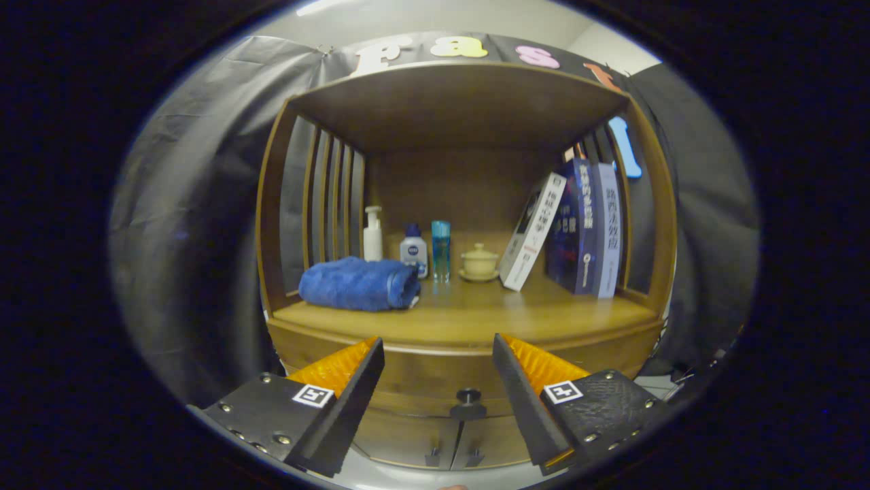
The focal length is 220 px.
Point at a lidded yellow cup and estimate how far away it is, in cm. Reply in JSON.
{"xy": [479, 262], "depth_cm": 43.1}
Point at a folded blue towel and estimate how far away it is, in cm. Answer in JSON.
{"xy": [361, 284], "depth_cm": 27.3}
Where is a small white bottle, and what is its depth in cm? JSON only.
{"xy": [413, 251], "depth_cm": 48.1}
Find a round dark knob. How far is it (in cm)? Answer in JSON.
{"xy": [468, 397], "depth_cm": 18.4}
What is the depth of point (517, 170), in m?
0.51
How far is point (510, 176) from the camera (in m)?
0.51
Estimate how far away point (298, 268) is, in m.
0.59
